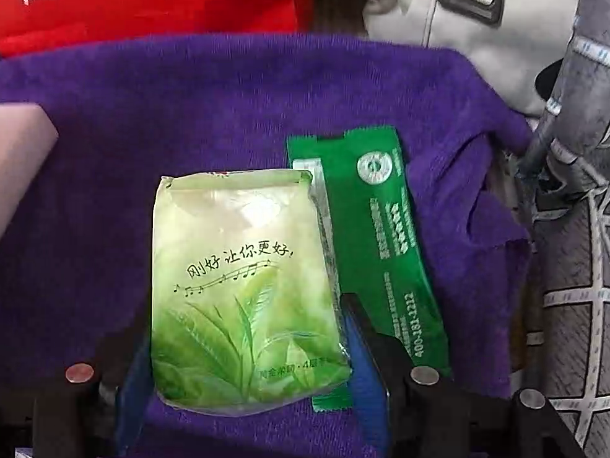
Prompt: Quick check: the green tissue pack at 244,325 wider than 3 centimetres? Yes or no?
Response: Yes.

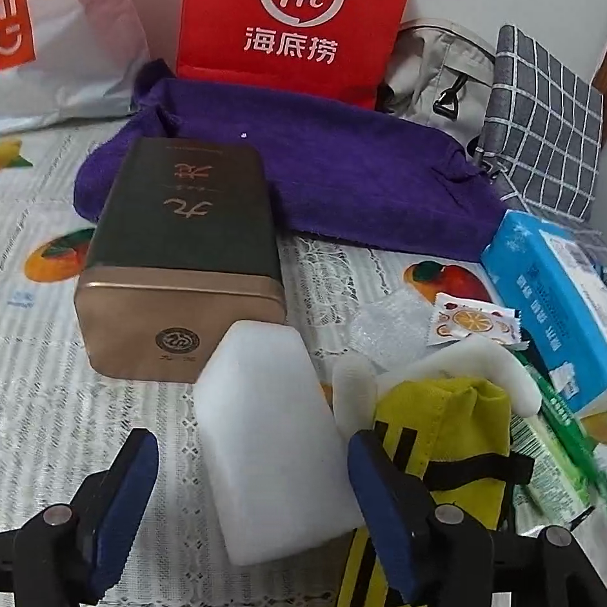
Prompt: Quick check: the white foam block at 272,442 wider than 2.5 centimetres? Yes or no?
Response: Yes.

